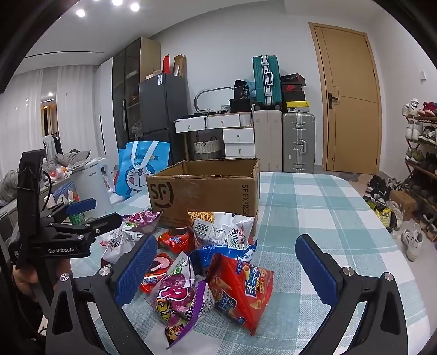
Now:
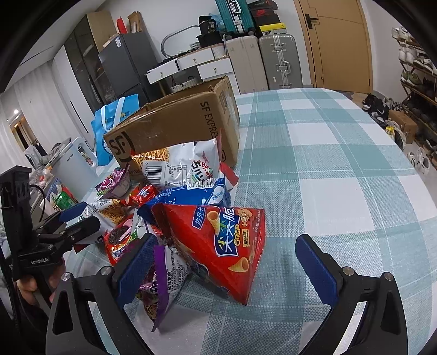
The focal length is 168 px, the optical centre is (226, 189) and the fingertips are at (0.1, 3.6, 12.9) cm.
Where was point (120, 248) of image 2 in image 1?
[150, 277]
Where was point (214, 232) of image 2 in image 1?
[245, 279]
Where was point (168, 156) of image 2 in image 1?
[214, 219]
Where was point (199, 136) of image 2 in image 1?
[233, 209]
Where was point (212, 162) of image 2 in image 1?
[247, 233]
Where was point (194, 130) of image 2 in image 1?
[231, 203]
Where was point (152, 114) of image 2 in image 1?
[201, 180]
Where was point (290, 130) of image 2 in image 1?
[299, 214]
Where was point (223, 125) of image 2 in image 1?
[254, 205]
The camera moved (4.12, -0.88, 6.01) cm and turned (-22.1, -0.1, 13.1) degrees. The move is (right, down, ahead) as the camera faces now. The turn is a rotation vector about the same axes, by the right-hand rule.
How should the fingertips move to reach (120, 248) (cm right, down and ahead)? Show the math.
Same point in image 1: (150, 277)
Lens distortion: too large to triangulate
Depth ≈ 14.3 cm
Right of the camera ≈ -11.2 cm
Down from the camera ≈ 6.3 cm
From the fingertips = (right, down, depth) - fingertips = (-11.2, 6.3, 14.3) - (0.1, 3.6, 12.9) = (-11.3, 2.7, 1.4) cm
Between the fingers? no
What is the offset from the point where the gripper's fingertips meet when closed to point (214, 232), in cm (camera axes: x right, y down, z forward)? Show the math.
Same point in image 1: (245, 279)
Lens distortion: too large to triangulate
Depth ≈ 11.4 cm
Right of the camera = (x - centre x) × depth / focal length = (214 - 226) × 11.4 / 168 = -0.8 cm
Down from the camera = (y - centre y) × depth / focal length = (232 - 189) × 11.4 / 168 = 2.9 cm
From the fingertips = (right, down, depth) - fingertips = (-0.8, 2.9, 11.4) - (0.1, 3.6, 12.9) = (-0.9, -0.7, -1.5) cm
Between the fingers? maybe
